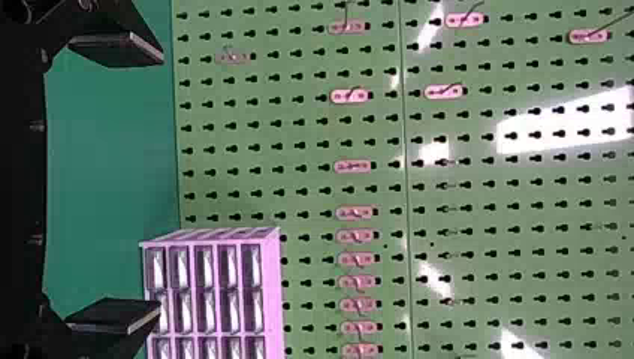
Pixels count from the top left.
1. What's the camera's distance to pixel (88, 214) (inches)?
17.7 in
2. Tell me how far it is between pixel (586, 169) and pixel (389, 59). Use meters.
0.476 m
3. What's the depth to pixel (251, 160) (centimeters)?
70.3 cm
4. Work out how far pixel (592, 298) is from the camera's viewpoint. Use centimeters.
68.7 cm
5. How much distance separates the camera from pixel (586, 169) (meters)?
0.672 m
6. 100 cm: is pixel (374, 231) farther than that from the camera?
no
